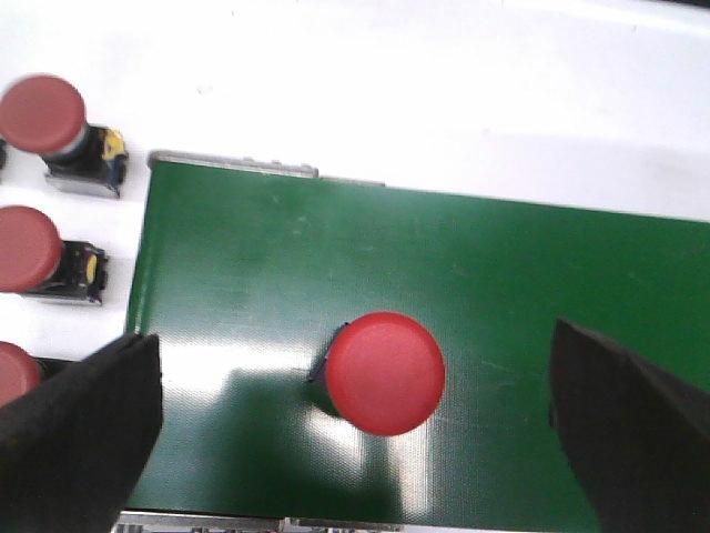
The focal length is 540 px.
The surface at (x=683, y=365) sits 26.1 centimetres from the camera.
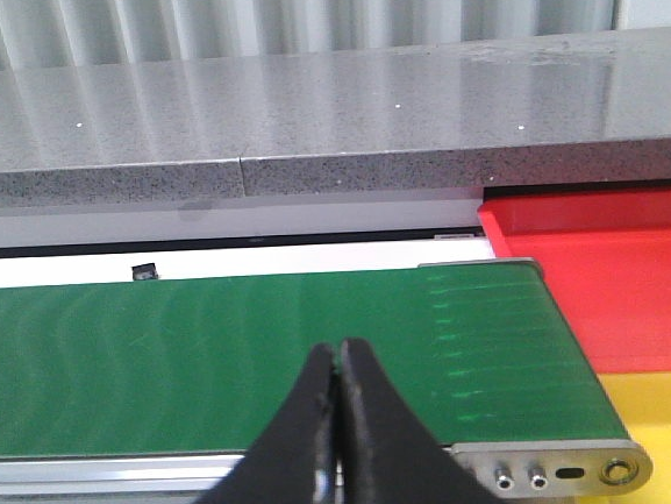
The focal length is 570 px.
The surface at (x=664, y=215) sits 52.8 centimetres from the camera.
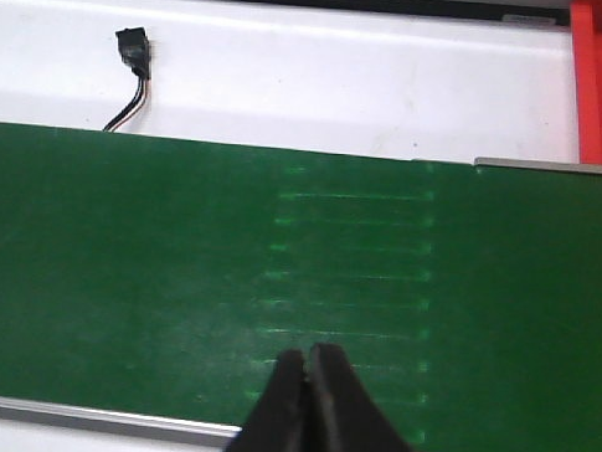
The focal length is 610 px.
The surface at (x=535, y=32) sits 45.2 centimetres from the camera.
